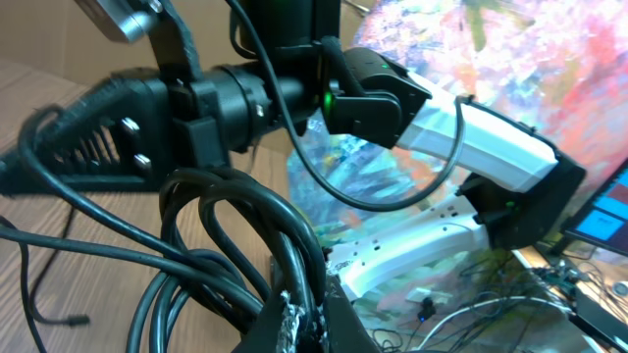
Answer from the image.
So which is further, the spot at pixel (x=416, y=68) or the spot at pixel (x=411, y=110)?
The more distant is the spot at pixel (x=416, y=68).
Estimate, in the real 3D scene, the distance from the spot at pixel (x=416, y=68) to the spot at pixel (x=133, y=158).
Looks like 33.1 inches.
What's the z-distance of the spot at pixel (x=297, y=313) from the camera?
It's roughly 3.0 inches from the lens.
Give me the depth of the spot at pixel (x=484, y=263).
Depth: 56.3 inches.
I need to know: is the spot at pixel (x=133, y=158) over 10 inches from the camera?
No
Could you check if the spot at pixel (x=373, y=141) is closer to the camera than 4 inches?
No
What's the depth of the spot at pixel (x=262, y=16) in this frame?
8.1 inches, roughly.
